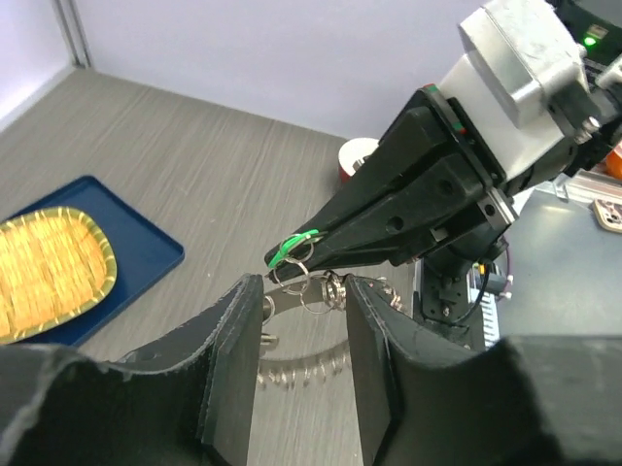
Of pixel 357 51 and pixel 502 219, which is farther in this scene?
pixel 357 51

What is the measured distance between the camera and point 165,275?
1.675 feet

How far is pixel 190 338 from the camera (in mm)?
83

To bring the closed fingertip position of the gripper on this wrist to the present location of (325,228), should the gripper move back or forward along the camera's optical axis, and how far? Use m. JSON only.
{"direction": "forward", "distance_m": 0.061}

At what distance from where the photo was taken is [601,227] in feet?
2.361

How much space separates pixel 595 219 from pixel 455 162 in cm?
73.8

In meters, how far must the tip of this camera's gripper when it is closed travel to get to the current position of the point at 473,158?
0.098

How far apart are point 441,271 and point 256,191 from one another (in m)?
0.318

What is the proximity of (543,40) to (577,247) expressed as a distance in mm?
683

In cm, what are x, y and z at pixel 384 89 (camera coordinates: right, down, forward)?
(13.7, -27.4, 71.7)

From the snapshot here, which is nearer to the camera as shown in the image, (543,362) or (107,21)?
(543,362)

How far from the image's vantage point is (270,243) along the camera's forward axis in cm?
57.3

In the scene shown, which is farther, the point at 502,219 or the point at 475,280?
the point at 475,280

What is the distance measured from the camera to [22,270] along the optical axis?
1.548 ft

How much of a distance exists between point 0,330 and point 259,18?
59.5 cm

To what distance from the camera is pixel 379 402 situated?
0.259ft

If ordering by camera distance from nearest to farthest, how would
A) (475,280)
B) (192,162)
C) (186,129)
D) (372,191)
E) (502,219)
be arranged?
(502,219) < (372,191) < (475,280) < (192,162) < (186,129)

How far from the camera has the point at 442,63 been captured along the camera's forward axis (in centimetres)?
66.3

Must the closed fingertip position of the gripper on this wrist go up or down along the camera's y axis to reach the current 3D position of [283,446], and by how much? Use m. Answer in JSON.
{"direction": "down", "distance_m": 0.212}

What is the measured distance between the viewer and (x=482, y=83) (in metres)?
0.171

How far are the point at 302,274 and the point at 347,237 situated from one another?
33 mm

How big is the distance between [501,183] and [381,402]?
14.0cm

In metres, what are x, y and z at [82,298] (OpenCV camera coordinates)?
(-0.275, 0.076, 0.452)

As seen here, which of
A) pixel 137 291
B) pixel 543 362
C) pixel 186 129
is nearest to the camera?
pixel 543 362

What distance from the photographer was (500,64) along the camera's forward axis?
0.135 metres

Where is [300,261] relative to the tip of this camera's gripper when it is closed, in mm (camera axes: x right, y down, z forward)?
(-3, -4, 62)

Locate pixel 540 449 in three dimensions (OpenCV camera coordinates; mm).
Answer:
(19, 18, 32)
